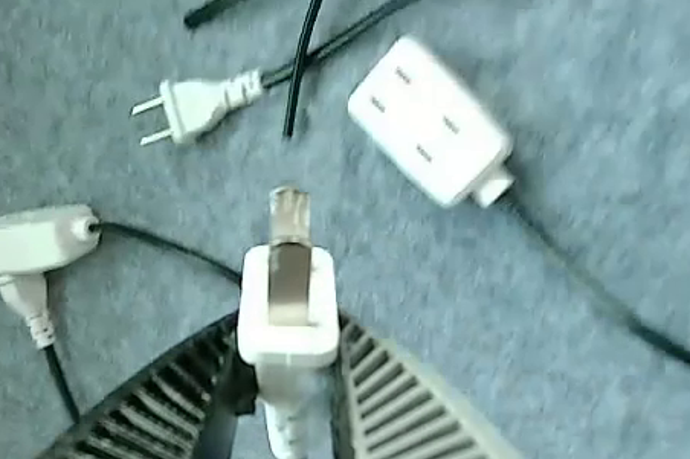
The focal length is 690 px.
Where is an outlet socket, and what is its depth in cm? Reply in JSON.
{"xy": [429, 119], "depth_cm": 21.5}
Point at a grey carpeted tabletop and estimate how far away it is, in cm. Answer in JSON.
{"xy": [666, 138], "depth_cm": 20.8}
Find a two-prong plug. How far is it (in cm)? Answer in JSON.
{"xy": [287, 282], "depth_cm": 11.9}
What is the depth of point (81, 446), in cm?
9.3
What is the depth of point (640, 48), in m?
0.207
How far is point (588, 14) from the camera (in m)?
0.210
